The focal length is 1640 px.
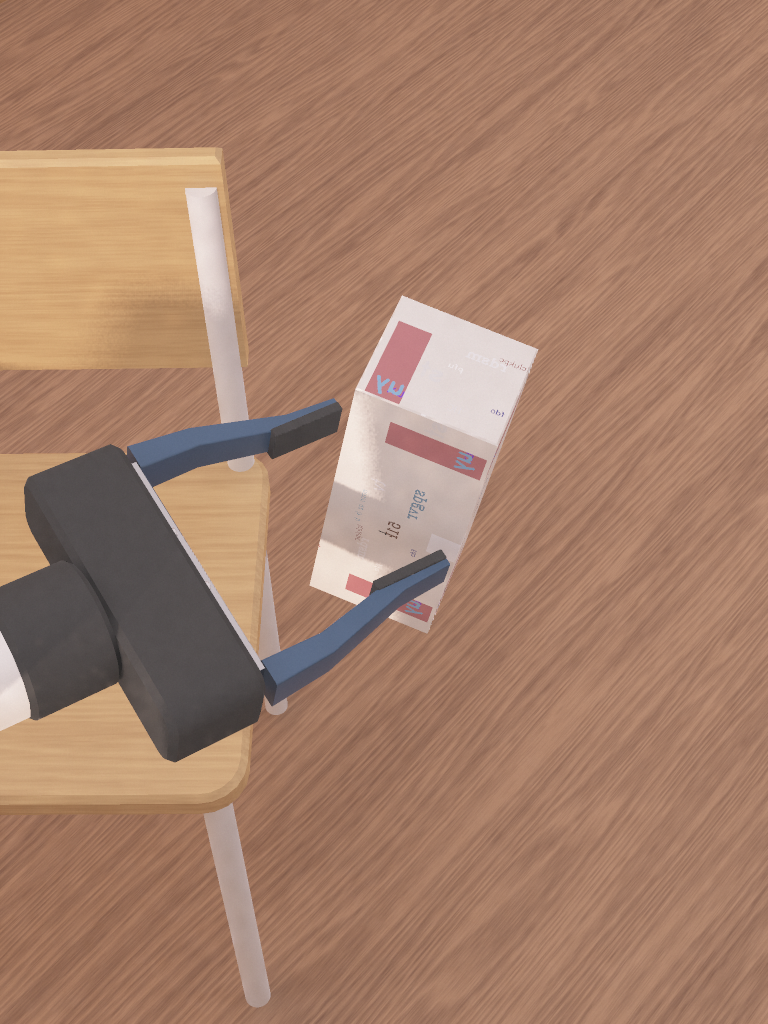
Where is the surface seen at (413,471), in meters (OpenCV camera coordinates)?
(0.015, -0.020, 0.814)

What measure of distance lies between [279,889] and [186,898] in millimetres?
107

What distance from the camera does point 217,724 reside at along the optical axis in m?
0.771

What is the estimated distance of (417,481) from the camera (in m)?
0.820

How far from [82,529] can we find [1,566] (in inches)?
34.00

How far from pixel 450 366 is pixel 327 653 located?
151mm

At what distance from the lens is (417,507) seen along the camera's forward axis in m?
0.837

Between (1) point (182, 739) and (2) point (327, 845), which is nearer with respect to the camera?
(1) point (182, 739)

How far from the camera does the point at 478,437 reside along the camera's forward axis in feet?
2.542

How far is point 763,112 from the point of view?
9.192ft

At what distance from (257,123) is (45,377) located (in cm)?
66.7

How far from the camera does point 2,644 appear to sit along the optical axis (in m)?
0.753

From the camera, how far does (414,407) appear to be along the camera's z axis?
77.8cm

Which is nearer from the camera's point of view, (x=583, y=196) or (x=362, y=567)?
(x=362, y=567)

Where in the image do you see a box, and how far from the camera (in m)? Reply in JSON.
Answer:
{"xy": [418, 452], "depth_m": 0.800}

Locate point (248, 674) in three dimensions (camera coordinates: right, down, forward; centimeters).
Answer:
(-6.4, 7.6, 77.0)

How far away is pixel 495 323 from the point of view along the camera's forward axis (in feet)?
8.168

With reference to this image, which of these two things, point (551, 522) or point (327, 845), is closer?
point (327, 845)
